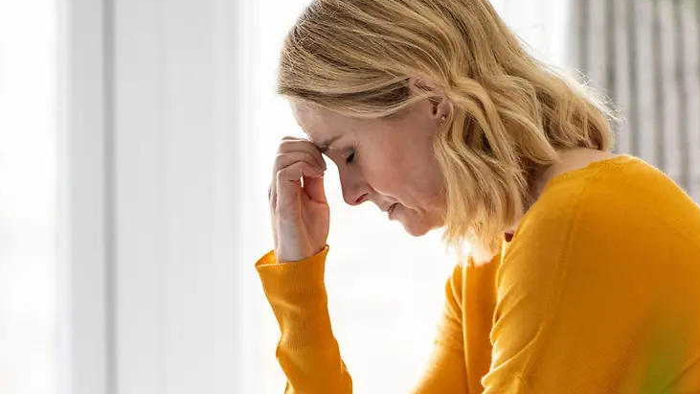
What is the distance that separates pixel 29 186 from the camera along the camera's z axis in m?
4.85

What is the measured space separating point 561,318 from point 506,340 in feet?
0.30

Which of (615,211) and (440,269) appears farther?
(440,269)

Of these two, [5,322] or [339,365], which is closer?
[339,365]

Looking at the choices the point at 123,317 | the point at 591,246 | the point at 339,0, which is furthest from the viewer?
the point at 123,317

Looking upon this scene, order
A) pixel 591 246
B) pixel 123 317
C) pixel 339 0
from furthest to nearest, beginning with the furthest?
1. pixel 123 317
2. pixel 339 0
3. pixel 591 246

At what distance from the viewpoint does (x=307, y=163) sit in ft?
10.9

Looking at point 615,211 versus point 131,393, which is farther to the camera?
point 131,393

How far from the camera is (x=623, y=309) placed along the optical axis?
2.47 meters

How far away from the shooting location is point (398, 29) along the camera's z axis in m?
2.89

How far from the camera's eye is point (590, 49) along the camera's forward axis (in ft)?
14.8

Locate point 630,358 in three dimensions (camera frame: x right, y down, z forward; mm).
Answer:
(266, 152, 2474)

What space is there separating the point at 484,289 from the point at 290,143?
32cm

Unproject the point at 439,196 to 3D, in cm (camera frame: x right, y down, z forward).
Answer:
(10, 0, 305)

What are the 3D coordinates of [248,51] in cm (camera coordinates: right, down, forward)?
(-18, -26, 474)

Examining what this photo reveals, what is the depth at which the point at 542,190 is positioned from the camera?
2833 millimetres

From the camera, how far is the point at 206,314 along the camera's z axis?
465 centimetres

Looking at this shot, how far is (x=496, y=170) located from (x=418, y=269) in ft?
6.78

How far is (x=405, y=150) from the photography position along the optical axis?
2.99 m

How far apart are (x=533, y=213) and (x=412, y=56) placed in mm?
347

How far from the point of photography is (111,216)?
4.67 meters

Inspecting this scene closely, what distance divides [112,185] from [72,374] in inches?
13.7

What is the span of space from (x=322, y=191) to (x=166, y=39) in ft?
4.23
